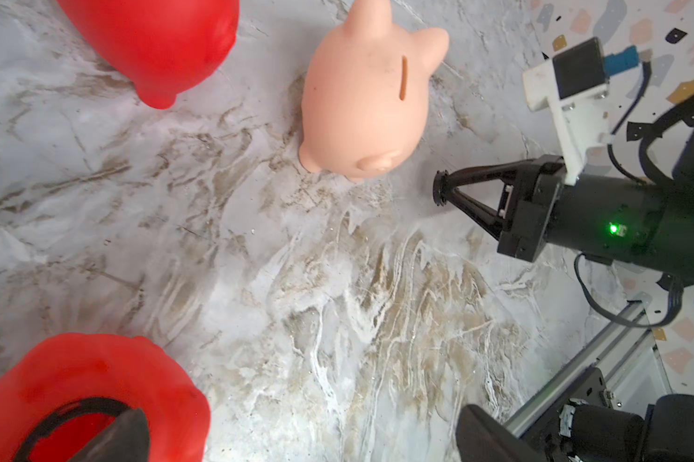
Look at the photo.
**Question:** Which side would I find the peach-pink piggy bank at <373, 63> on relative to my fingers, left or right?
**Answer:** right

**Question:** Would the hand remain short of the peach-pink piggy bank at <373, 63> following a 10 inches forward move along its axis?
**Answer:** No

